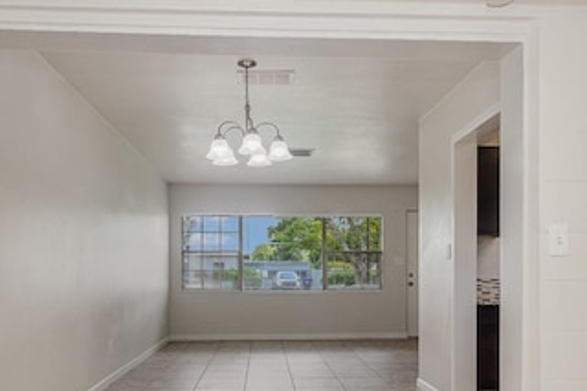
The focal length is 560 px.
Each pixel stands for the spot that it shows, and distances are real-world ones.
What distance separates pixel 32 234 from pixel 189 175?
4.58m

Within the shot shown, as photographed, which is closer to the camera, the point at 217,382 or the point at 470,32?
the point at 470,32

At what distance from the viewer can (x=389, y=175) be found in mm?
8070

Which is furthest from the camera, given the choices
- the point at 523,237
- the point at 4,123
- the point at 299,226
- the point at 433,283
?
the point at 299,226

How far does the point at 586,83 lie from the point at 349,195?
6626 millimetres

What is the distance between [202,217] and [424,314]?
483 centimetres

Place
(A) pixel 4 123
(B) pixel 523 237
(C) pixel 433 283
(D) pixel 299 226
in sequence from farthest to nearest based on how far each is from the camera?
(D) pixel 299 226 → (C) pixel 433 283 → (A) pixel 4 123 → (B) pixel 523 237

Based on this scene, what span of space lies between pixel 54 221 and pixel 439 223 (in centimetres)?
301

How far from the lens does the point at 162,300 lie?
7.94 metres

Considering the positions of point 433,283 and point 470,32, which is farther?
point 433,283

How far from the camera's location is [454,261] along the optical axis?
169 inches

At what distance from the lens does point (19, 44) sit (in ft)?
8.43

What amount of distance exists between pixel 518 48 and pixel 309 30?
36.0 inches

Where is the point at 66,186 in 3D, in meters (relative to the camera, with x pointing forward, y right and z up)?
(4.13, -1.66, 0.05)

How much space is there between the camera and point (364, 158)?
273 inches

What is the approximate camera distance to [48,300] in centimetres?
366

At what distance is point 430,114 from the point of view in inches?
195

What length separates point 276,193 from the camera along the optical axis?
8.95 m

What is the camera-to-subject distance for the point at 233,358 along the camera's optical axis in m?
6.78

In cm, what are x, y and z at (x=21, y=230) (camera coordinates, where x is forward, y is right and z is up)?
(333, -162, -22)

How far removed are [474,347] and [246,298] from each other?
5.12 meters

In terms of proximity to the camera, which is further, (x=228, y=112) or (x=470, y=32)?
(x=228, y=112)

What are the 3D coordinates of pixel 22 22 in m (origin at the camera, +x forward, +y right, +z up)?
(2.39, -1.10, 0.69)
